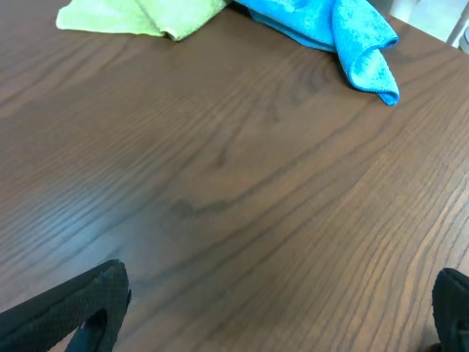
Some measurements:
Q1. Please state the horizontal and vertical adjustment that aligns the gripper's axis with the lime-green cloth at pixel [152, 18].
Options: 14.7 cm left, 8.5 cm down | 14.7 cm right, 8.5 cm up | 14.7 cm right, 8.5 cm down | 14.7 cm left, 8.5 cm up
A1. 14.7 cm left, 8.5 cm up

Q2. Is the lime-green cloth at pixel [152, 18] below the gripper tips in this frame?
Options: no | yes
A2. no

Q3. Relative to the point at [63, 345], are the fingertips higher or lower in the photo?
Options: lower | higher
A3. higher

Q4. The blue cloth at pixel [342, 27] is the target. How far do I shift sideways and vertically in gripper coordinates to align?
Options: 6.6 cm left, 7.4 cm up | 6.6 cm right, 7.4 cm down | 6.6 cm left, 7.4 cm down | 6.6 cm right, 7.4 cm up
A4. 6.6 cm right, 7.4 cm up

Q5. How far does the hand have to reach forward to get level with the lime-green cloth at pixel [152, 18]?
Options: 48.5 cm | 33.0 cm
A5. 33.0 cm

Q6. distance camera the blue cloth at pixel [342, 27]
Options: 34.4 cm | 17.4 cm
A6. 34.4 cm

